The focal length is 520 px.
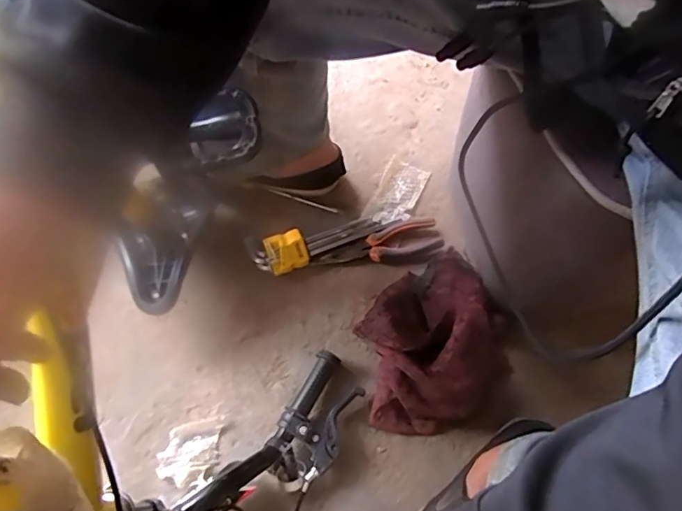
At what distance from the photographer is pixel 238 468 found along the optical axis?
559 mm

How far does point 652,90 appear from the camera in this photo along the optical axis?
28.7 cm

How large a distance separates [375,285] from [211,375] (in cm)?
24.6

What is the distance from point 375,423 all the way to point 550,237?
0.316m

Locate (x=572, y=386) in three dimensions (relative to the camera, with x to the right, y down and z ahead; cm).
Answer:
(29.0, 16.4, 63.9)

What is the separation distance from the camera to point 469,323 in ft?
1.973

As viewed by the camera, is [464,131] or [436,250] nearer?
[464,131]

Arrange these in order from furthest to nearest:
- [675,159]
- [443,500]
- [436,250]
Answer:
[436,250] > [443,500] > [675,159]

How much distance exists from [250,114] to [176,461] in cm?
44.4

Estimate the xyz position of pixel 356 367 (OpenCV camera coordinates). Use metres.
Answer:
(0.020, 0.145, 0.672)

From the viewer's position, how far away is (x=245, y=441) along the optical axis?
0.640 metres

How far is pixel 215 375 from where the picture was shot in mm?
677

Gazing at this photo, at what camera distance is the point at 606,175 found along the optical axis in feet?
1.353

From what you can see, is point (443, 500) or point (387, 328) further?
point (387, 328)

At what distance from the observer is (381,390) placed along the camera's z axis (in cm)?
64.3

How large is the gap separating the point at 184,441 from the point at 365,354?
0.247 meters

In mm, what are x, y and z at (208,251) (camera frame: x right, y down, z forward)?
(-187, -6, 735)

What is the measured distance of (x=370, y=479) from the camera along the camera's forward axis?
61.9 cm

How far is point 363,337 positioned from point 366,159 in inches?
11.50

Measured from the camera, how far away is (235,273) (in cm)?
73.6

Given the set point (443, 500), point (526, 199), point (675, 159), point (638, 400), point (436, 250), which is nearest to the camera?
point (638, 400)

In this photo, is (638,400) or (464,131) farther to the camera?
(464,131)

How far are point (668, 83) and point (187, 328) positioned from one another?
601mm
